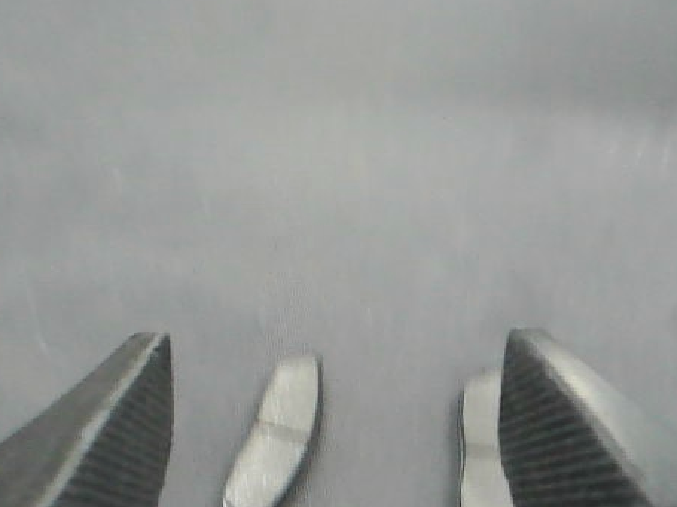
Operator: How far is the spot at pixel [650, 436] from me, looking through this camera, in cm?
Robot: 8.9 centimetres.
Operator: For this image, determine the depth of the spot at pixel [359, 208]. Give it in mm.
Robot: 559 millimetres.
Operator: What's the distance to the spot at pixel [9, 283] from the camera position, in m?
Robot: 0.521 metres.
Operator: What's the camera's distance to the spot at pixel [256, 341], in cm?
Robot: 48.3 centimetres.
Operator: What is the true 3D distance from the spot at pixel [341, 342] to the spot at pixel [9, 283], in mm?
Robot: 238 millimetres.
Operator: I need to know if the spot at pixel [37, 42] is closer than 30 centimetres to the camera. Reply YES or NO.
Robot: NO.
